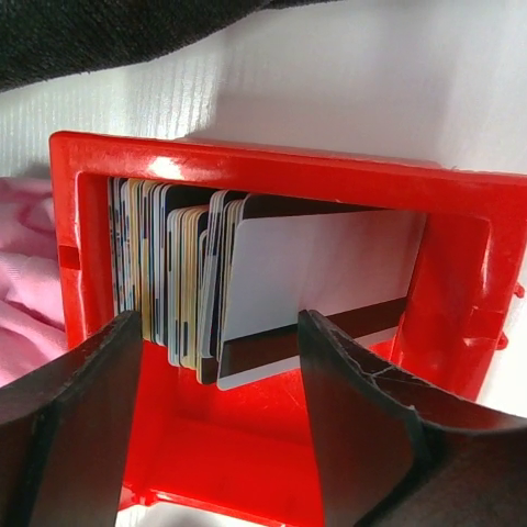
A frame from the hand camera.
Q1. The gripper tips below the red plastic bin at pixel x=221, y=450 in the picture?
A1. no

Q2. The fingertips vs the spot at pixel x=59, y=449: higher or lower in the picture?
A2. higher

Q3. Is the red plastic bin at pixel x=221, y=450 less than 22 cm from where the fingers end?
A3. yes

